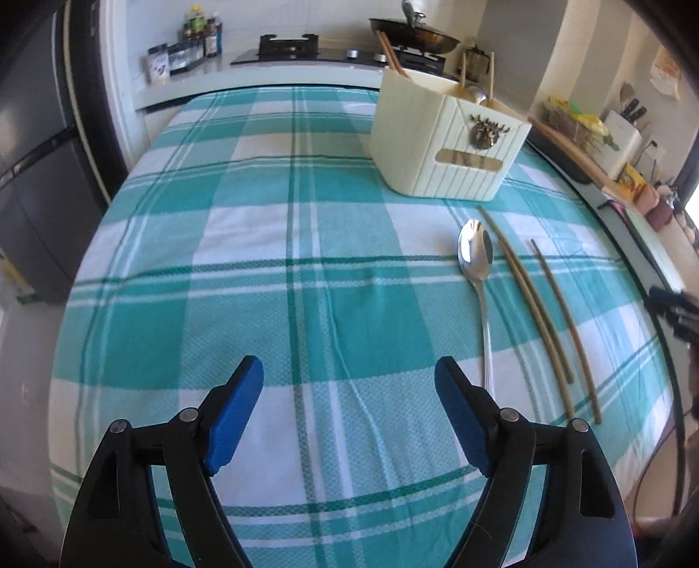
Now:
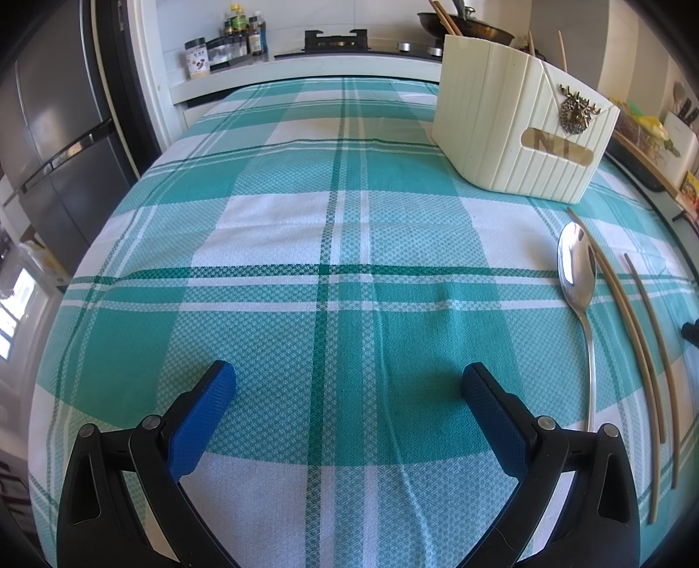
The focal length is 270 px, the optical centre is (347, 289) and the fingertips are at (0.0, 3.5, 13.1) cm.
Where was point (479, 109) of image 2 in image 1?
[403, 136]
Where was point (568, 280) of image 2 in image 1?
[467, 261]
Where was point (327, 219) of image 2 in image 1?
[287, 226]
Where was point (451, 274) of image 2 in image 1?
[375, 261]
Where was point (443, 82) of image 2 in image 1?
[378, 110]
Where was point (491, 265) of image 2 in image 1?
[405, 254]
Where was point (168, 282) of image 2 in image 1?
[175, 278]
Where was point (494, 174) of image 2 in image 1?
[413, 184]
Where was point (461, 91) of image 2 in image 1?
[391, 119]
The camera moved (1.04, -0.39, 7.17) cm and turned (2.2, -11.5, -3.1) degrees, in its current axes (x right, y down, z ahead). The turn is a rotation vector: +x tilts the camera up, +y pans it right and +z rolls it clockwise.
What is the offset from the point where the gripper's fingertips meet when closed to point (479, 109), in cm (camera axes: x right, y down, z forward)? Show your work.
Match in image 1: (403, 136)
Lens distortion: too large to triangulate
Depth by eye: about 15.5 cm
Right of the camera: about 10.2 cm
Down from the camera: about -13.8 cm
Offset = (right, down, depth) - fingertips = (10.2, -13.8, 15.5) - (0.0, 3.5, 13.1) = (10.2, -17.3, 2.4) cm
Between the fingers? no
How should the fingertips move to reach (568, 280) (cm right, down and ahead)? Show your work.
Match in image 1: (467, 261)
Lens distortion: too large to triangulate
Depth by eye: about 13.1 cm
Right of the camera: about 14.3 cm
Down from the camera: about -0.5 cm
Offset = (right, down, depth) - fingertips = (14.3, -0.5, 13.1) - (0.0, 3.5, 13.1) = (14.3, -4.0, 0.0) cm
Between the fingers? no
